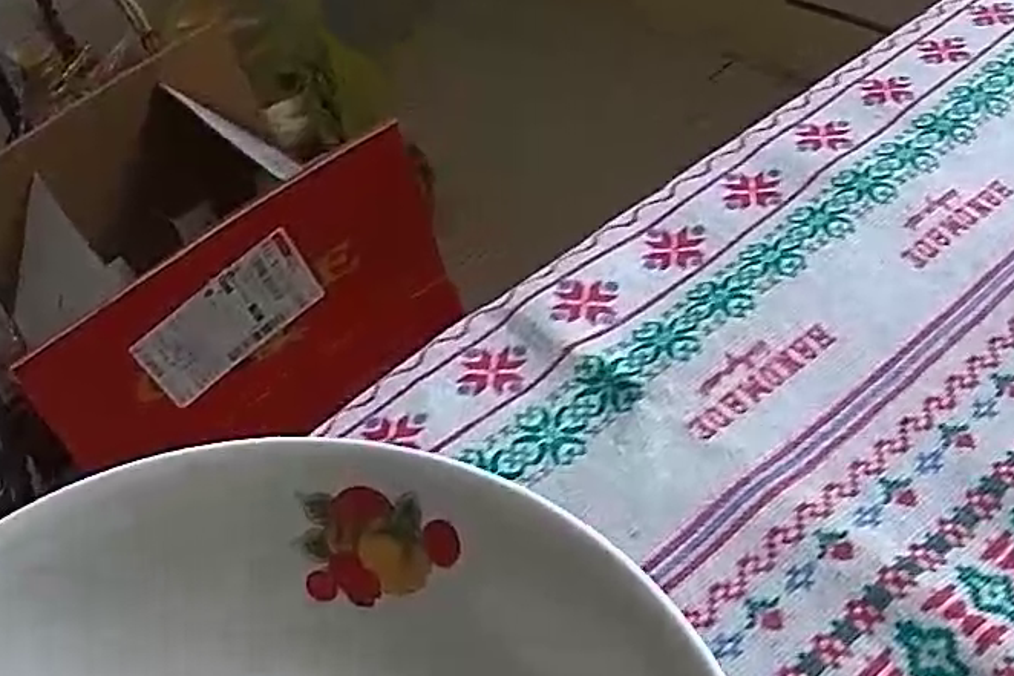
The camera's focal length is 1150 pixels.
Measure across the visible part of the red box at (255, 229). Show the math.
Actual span ≈ 29.7 cm
Endpoints: (15, 372), (403, 141)
Span in pixels = sqrt((403 - 15)^2 + (372 - 141)^2) = 452 px
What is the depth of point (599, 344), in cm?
25.6
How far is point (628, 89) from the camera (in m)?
1.335
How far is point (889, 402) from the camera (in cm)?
22.4
